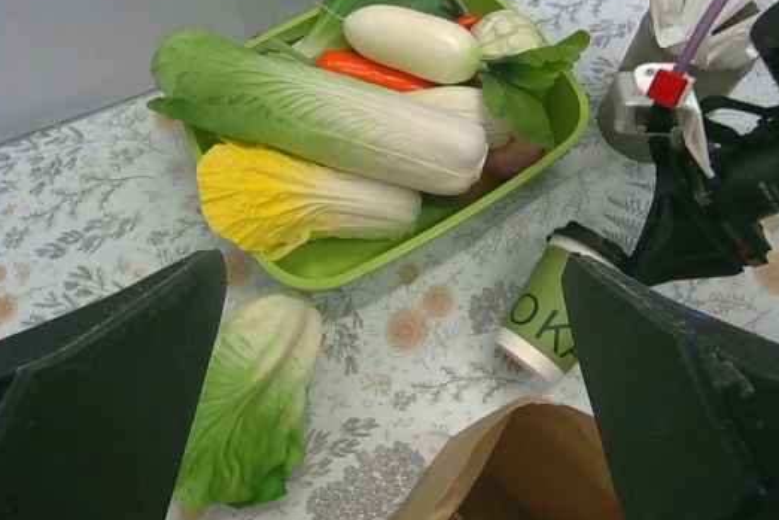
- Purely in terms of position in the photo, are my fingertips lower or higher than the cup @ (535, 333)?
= Higher.
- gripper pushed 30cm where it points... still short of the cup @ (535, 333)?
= No.
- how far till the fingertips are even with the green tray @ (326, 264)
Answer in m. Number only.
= 0.225
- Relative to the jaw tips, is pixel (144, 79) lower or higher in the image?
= Higher.
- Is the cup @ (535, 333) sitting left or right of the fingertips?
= right
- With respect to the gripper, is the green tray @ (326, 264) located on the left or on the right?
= left
